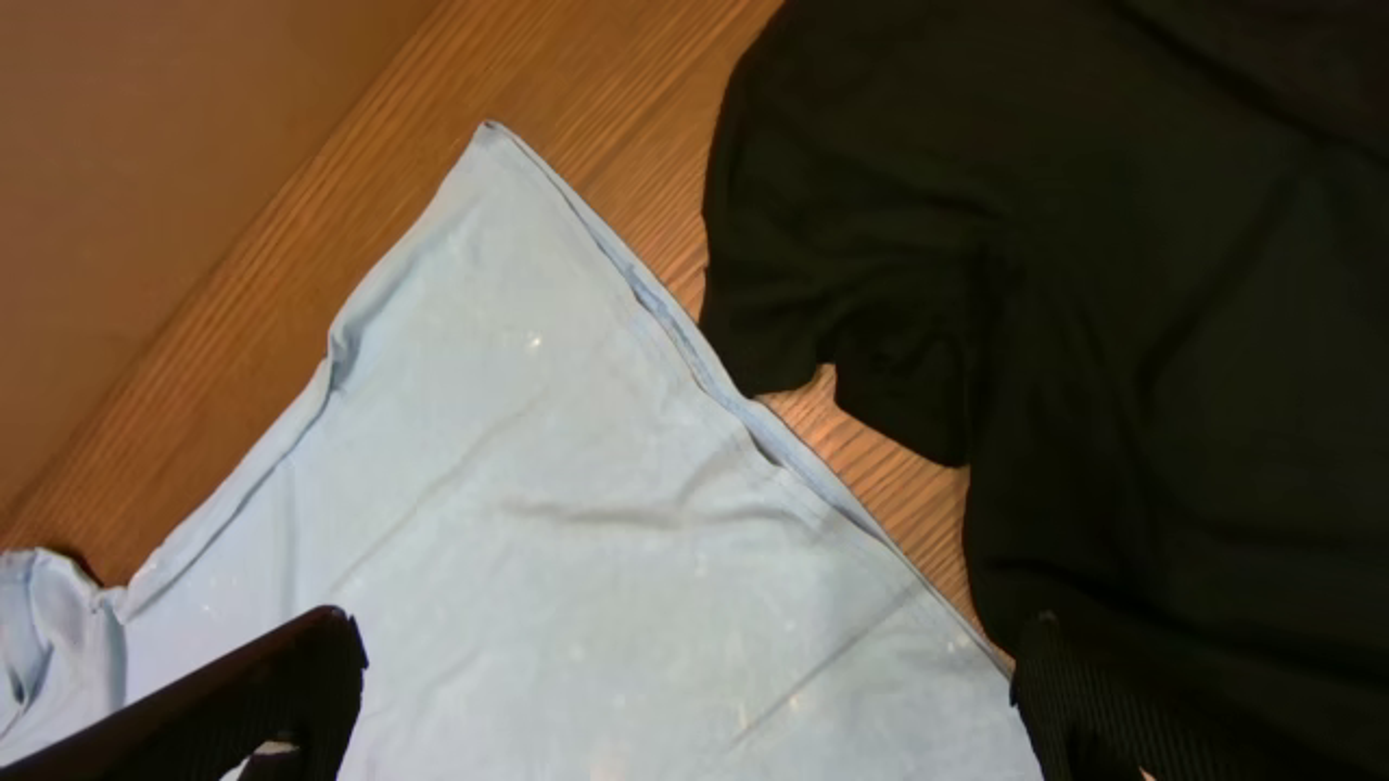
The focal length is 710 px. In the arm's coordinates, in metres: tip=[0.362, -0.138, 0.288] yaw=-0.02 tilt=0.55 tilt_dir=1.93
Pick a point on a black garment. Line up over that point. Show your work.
Black garment: at (1049, 194)
Where the gripper would land: (810, 494)
Error right in the image: about 0.121 m
Error up in the image: about 0.153 m
Image right, in the arm's axes = (cos(yaw), sin(yaw)) = (cos(-0.02), sin(-0.02)) = (1.000, -0.020)
Image up, in the arm's axes = (-sin(yaw), cos(yaw)) = (0.020, 1.000)
Move = error right * image right + error up * image up = 0.121 * (1.000, -0.020) + 0.153 * (0.020, 1.000) = (0.124, 0.151) m
Target = tip + move = (0.362, -0.138) + (0.124, 0.151) = (0.486, 0.013) m
Distance to move = sqrt(0.124^2 + 0.151^2) = 0.195 m
Lined up to begin with (within 0.02 m)? 0.195 >= 0.02, so no
